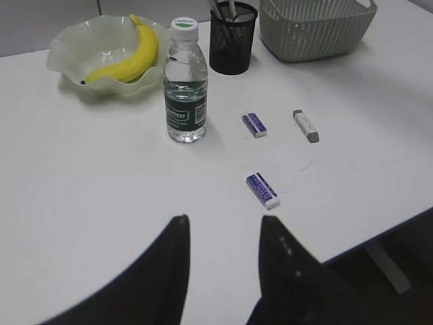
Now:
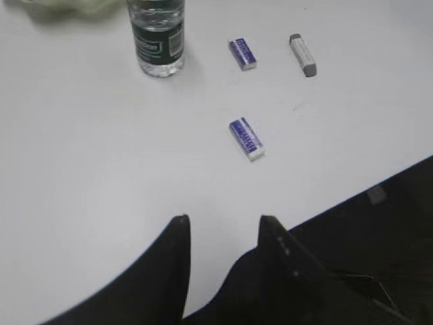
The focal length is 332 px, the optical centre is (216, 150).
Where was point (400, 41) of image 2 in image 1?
[388, 115]
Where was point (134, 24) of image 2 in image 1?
[168, 97]
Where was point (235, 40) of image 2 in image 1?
[248, 114]
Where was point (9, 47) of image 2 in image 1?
[61, 120]
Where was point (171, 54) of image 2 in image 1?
[196, 122]
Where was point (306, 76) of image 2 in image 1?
[310, 142]
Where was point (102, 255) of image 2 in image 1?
hidden
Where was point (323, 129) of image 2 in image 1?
[330, 184]
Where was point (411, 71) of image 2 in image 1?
[402, 138]
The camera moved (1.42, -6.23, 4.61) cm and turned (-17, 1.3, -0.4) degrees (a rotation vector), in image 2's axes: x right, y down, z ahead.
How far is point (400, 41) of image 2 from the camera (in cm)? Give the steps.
Same point in image 1: (388, 115)
Lens distortion: small
Without the rotation = (388, 115) rotated by (17, -1.3, 0.4) degrees = (392, 11)
Parallax in y = 11 - 41 = -30 px
Pixels from centre = 11 - 150 = -139 px
Depth = (focal length · move down - pixels from centre · move ahead) / parallax = (332 · (-6.23) - (-139) · 4.61) / (-30) = (-2068.36 - (-640.79)) / (-30) = -1427.57 / (-30) = 47.6 cm
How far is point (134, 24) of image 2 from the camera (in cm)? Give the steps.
Same point in image 1: (168, 97)
Lens distortion: small
Without the rotation = (168, 97) rotated by (17, -1.3, 0.4) degrees = (156, -13)
Parallax in y = -13 - 24 = -37 px
Pixels from centre = -13 - 150 = -163 px
Depth = (focal length · move down - pixels from centre · move ahead) / parallax = (332 · (-6.23) - (-163) · 4.61) / (-37) = (-2068.36 - (-751.43)) / (-37) = -1316.93 / (-37) = 35.6 cm
